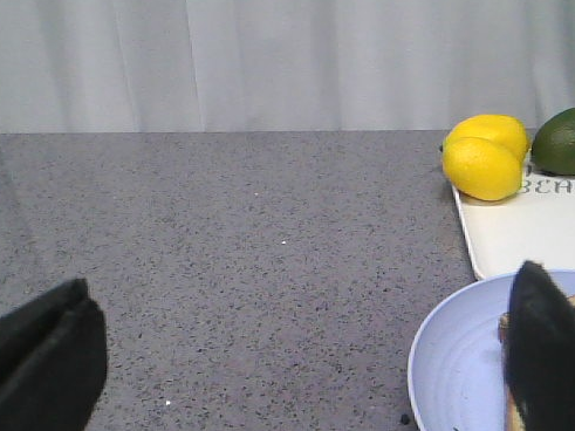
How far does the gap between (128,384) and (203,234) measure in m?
0.184

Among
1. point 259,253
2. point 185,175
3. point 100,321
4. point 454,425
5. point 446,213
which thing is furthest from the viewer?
point 185,175

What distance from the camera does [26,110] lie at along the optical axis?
780 millimetres

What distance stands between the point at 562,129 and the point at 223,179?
1.176 feet

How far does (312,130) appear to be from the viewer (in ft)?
2.483

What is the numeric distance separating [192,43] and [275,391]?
0.482 m

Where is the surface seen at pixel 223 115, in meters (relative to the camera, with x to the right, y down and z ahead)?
(-0.084, -0.131, 0.753)

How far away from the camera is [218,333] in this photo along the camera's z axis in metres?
0.412

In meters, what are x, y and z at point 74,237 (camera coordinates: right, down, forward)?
(-0.197, 0.020, 0.548)

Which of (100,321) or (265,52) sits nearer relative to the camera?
(100,321)

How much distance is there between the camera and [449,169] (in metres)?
0.542

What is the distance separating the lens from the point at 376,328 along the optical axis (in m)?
0.405

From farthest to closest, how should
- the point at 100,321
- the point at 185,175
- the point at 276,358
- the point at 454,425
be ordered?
the point at 185,175
the point at 276,358
the point at 454,425
the point at 100,321

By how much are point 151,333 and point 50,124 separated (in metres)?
0.473

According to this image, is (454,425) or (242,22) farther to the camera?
(242,22)

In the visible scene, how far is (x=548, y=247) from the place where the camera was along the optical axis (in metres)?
0.476

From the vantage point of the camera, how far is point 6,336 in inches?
3.01

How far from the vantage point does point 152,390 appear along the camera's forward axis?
14.57 inches

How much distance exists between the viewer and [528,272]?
97 mm

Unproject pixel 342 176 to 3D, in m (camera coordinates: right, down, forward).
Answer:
(0.060, -0.043, 0.626)

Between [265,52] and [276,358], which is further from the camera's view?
[265,52]

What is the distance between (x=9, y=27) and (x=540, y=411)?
78.3 cm

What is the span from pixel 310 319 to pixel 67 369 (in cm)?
34.0
